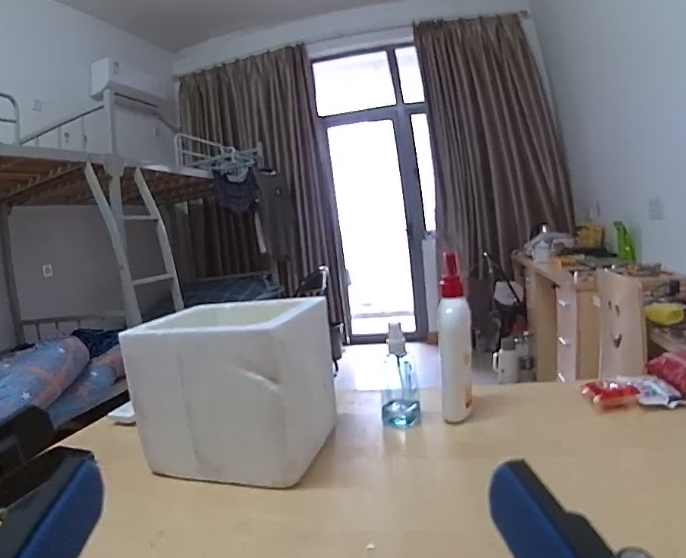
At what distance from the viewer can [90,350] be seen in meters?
1.798

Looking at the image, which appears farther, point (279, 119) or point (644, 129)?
point (279, 119)

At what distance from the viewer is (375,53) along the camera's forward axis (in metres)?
3.864

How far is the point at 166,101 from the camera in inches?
154.88

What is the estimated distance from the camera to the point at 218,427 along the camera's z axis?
411mm

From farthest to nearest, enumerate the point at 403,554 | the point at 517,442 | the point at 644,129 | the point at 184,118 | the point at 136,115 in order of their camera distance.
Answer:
the point at 184,118 → the point at 136,115 → the point at 644,129 → the point at 517,442 → the point at 403,554

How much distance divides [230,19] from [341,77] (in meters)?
1.158

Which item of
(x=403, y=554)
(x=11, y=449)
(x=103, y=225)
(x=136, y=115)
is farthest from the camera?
(x=136, y=115)

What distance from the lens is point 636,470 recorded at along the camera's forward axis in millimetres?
347

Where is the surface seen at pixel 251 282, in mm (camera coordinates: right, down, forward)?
(-752, 27, 3792)

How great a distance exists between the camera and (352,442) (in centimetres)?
50.3

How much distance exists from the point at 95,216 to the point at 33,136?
3.577 ft

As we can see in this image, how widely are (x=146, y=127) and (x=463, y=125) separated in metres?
2.709

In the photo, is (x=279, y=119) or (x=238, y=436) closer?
(x=238, y=436)

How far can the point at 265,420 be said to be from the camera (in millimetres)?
399

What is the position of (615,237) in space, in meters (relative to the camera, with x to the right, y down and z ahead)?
(1.640, -0.288, 2.451)

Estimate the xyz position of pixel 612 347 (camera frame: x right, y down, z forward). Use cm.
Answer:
(69.7, 15.5, 104.1)

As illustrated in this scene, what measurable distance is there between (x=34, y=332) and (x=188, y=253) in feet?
6.512

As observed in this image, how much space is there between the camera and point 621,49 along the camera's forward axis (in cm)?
179.6

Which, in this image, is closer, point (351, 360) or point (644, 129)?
point (644, 129)

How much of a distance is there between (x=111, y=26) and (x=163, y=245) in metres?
2.569

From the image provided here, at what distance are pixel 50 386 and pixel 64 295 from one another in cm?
165.4

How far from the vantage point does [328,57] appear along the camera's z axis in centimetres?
390.9
